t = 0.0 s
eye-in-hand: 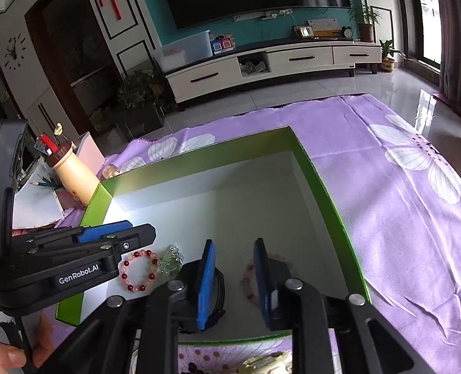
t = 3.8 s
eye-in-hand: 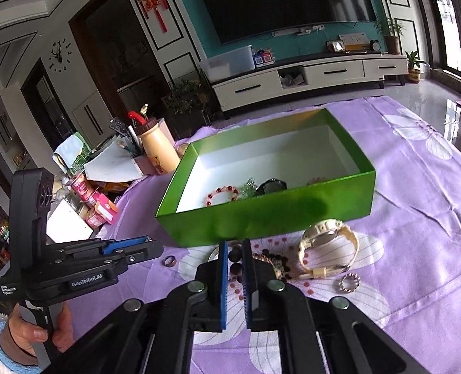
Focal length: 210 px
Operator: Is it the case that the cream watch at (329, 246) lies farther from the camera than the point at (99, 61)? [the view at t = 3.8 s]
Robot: no
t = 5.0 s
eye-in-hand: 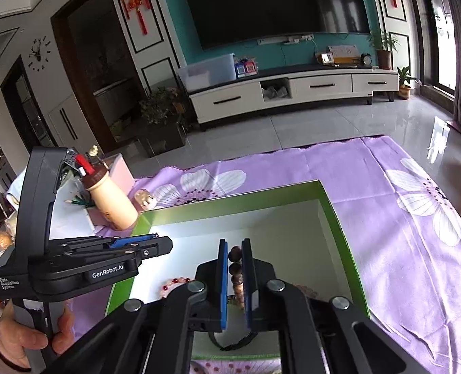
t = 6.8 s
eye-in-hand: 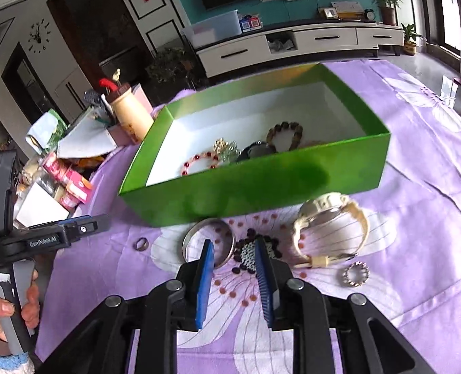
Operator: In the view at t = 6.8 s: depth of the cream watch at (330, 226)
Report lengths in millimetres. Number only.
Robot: 180
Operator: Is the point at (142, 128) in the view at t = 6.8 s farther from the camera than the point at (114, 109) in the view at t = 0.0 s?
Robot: no
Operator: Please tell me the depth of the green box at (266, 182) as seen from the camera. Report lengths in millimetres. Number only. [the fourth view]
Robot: 182
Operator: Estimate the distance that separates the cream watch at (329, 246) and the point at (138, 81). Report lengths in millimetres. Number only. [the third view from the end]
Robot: 3810
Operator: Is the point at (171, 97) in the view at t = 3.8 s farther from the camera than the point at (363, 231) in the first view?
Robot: yes
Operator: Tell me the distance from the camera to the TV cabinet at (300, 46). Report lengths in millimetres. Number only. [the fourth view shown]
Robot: 1426
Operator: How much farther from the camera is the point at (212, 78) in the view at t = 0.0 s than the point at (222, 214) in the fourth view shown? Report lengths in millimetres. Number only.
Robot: 1328
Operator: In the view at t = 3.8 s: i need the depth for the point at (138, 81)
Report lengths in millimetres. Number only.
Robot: 3038
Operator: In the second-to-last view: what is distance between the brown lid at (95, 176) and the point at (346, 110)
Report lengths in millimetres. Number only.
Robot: 1903
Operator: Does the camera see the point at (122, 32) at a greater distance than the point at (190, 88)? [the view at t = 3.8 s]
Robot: yes
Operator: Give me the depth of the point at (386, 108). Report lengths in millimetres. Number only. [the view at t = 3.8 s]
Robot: 405
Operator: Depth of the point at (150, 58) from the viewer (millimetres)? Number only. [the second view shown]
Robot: 3024
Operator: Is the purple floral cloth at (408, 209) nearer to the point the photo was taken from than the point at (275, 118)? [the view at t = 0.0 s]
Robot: yes
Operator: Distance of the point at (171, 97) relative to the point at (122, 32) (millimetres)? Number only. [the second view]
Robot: 2511
